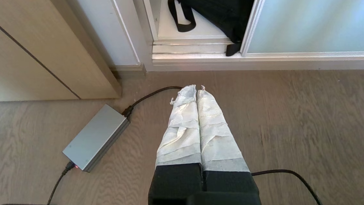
How far does the floor at <290, 120> lie from the point of view of this shot? In millimetres, please. Tell me briefly. Approximately 758 millimeters.
Camera distance of the spot at <196, 15>? In millimetres, please. Tell me briefly. Maybe 878 millimeters.
how far between the floor at <290, 120> and the spot at <119, 63>
In millimetres, please. Tell me briefly. Around 660 millimeters.
farther from camera: the spot at <77, 11> or the spot at <273, 92>? Answer in a sentence. My answer is the spot at <273, 92>.
Who is nearer to the camera, the spot at <119, 63> or the spot at <40, 24>? Answer in a sentence. The spot at <40, 24> is closer.
